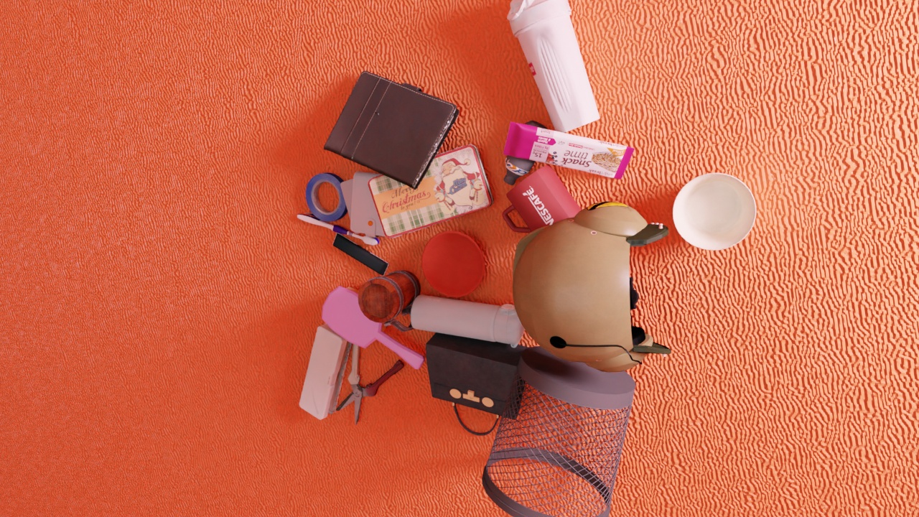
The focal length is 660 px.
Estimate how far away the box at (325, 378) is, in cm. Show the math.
Edges: (335, 333), (314, 417)
Physical span across the line of sight ~ 17.6 cm
Span in the image = sqrt((335 - 314)**2 + (417 - 333)**2) = 87 px
Depth = focal length * physical span / span in the image = 660 * 17.6 / 87 = 133.5 cm
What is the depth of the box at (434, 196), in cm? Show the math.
Edges: (376, 208), (485, 173)
Physical span across the line of sight ~ 20.2 cm
Span in the image = sqrt((485 - 376)**2 + (208 - 173)**2) = 114 px
Depth = focal length * physical span / span in the image = 660 * 20.2 / 114 = 116.9 cm
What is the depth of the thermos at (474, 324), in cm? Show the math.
Edges: (411, 307), (523, 327)
Physical span across the line of sight ~ 20.5 cm
Span in the image = sqrt((523 - 411)**2 + (327 - 307)**2) = 114 px
Depth = focal length * physical span / span in the image = 660 * 20.5 / 114 = 118.7 cm
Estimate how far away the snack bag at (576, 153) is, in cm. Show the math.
Edges: (506, 137), (628, 163)
Physical span across the line of sight ~ 19.7 cm
Span in the image = sqrt((628 - 506)**2 + (163 - 137)**2) = 125 px
Depth = focal length * physical span / span in the image = 660 * 19.7 / 125 = 104.0 cm
